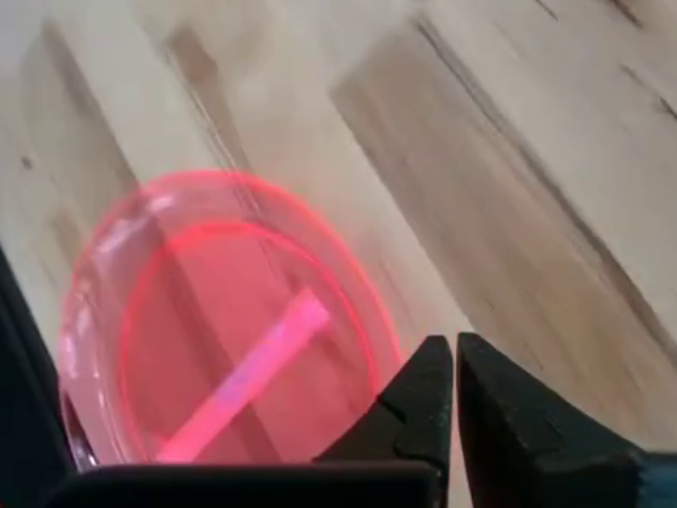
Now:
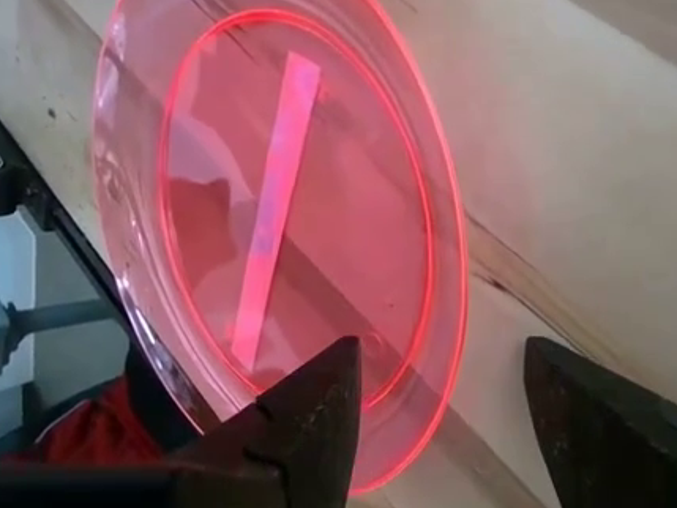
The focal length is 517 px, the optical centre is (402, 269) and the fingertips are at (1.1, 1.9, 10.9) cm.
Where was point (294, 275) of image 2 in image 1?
[246, 433]
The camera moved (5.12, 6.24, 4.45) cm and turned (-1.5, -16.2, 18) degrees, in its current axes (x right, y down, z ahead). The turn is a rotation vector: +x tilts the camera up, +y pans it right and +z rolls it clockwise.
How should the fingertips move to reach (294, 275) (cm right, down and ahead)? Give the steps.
In image 1: (246, 433)
Lens distortion: small
Corrected for the turn = (246, 433) rotated by (1.5, 16.2, -18) degrees = (448, 430)
Parallax in y = 430 - 275 = 155 px
Pixels from centre = 430 - 269 = 161 px
Depth = (focal length * move down - pixels from centre * move ahead) / parallax = (517 * 6.24 - 161 * 4.45) / 155 = (3226.08 - 716.45) / 155 = 2509.63 / 155 = 16.2 cm
Right of the camera = (x - centre x) * depth / focal length = (294 - 402) * 16.2 / 517 = -3.4 cm
Down from the camera = (y - centre y) * depth / focal length = (275 - 269) * 16.2 / 517 = 0.2 cm
Offset = (right, down, depth) - fingertips = (-3.4, 0.2, 16.2) - (1.1, 1.9, 10.9) = (-4.5, -1.7, 5.3) cm
Between the fingers? no
